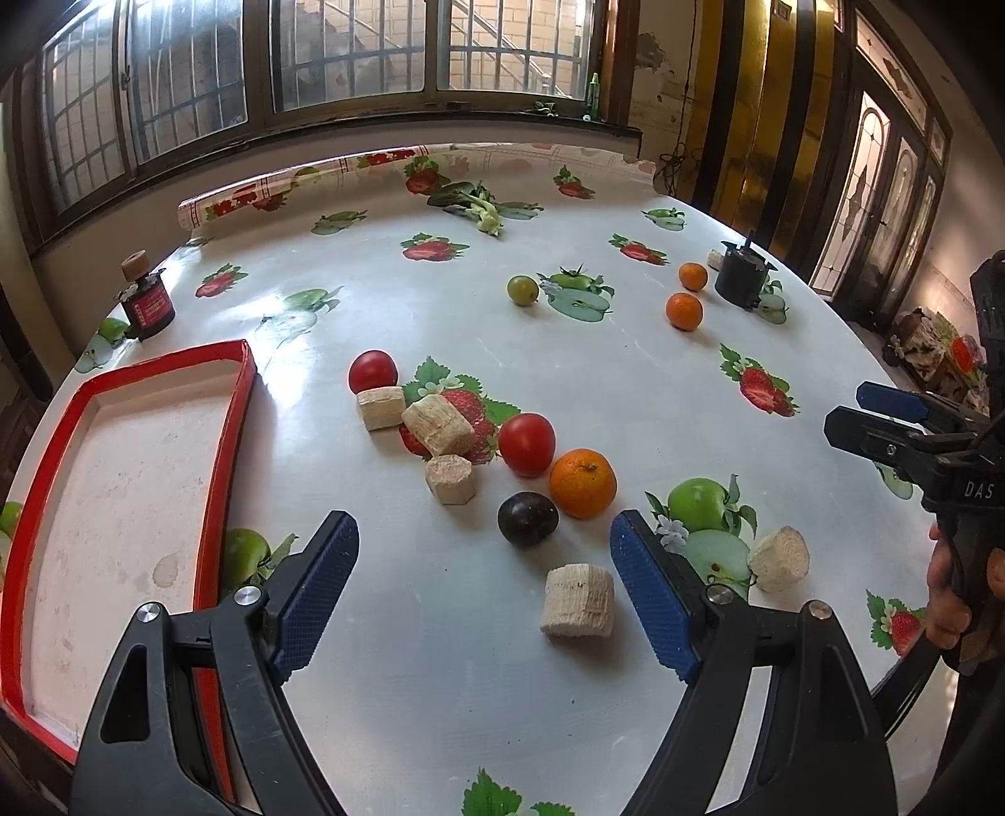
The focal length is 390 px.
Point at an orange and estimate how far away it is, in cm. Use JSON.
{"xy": [584, 486], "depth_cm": 18.0}
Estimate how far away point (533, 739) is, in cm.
11.9
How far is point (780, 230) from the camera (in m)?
1.077
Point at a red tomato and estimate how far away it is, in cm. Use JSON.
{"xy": [528, 434], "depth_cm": 20.0}
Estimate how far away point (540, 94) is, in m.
1.059
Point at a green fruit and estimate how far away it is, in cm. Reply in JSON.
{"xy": [696, 503], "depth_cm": 20.1}
